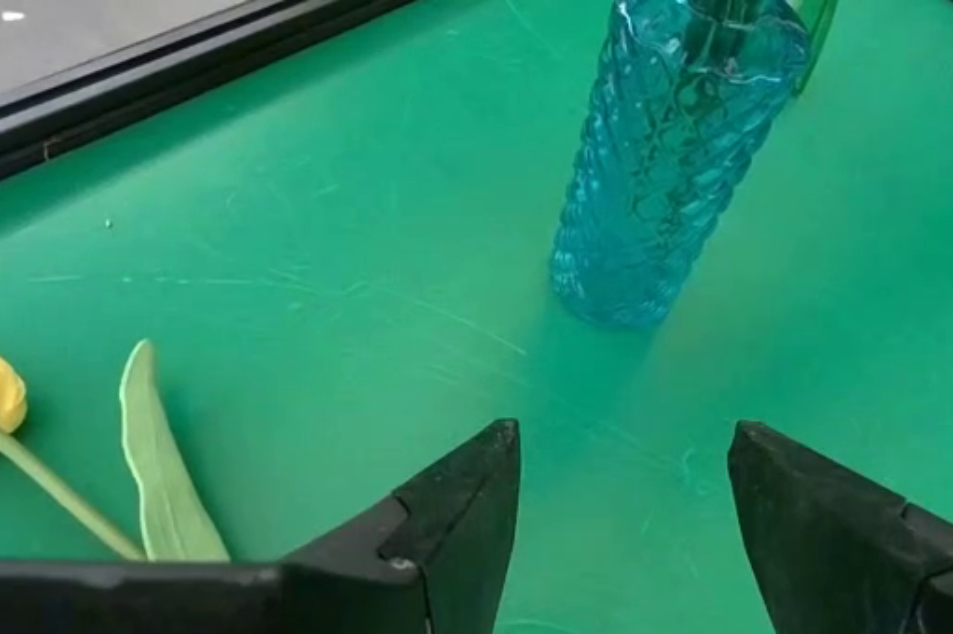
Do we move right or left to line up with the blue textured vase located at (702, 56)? right
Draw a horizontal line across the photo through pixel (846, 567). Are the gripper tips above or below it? above
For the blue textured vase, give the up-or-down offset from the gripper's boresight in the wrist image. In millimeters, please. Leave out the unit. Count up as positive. 70
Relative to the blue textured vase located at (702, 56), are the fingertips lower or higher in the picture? lower
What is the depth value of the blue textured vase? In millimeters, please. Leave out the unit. 145
